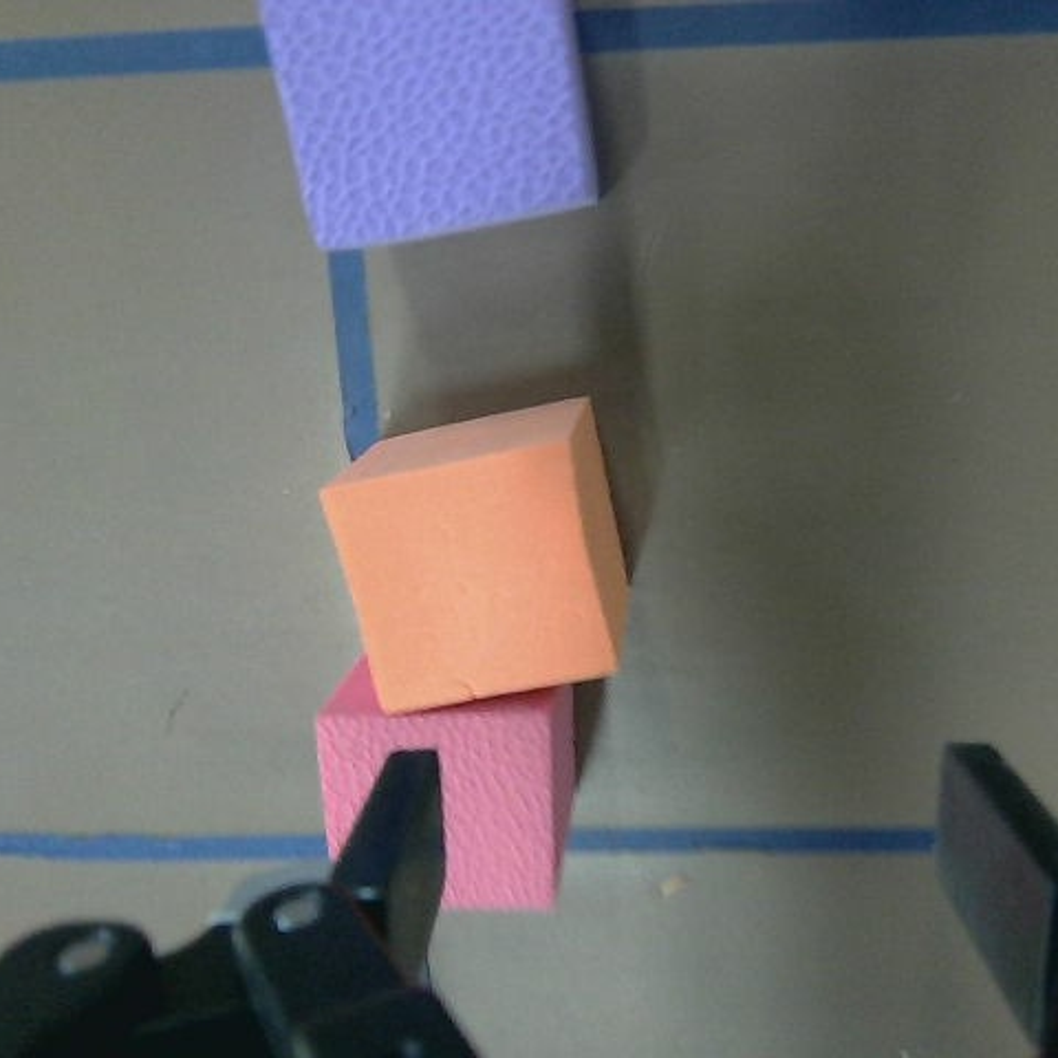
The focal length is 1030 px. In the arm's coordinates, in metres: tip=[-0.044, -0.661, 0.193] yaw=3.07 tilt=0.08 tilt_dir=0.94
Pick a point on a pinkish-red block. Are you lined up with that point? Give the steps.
Pinkish-red block: pixel (503, 748)
Spot straight below the gripper: (689, 527)
Error right in the picture ≈ -0.047 m
Error up in the picture ≈ -0.042 m
Picture right, in the arm's axes = (cos(yaw), sin(yaw)) = (cos(3.07), sin(3.07)) = (-0.997, 0.072)
Picture up, in the arm's axes = (-sin(yaw), cos(yaw)) = (-0.072, -0.997)
Move = error right × picture right + error up × picture up = -0.047 × (-0.997, 0.072) + (-0.042) × (-0.072, -0.997) = (0.050, 0.038) m
Goal = tip + move = (-0.044, -0.661) + (0.050, 0.038) = (0.006, -0.623) m
Distance to move = √(0.050² + 0.038²) = 0.063 m
Lined up (within 0.02 m)? 0.063 ≥ 0.02, so no
